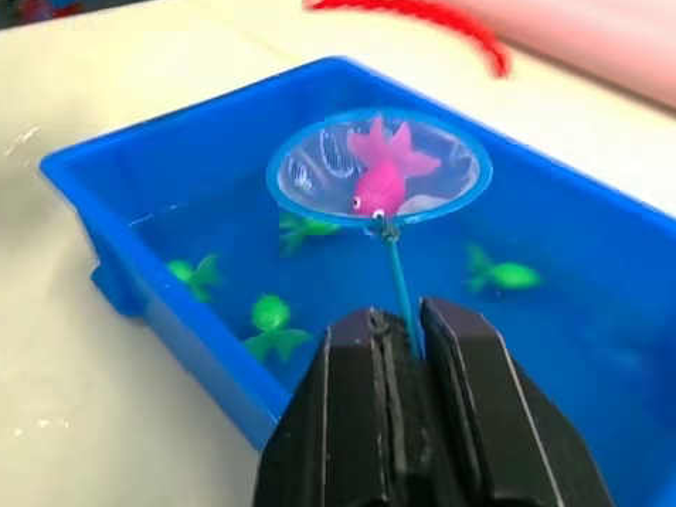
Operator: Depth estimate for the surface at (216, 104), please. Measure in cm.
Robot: 31.3 cm
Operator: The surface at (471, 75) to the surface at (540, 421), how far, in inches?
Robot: 20.7 in
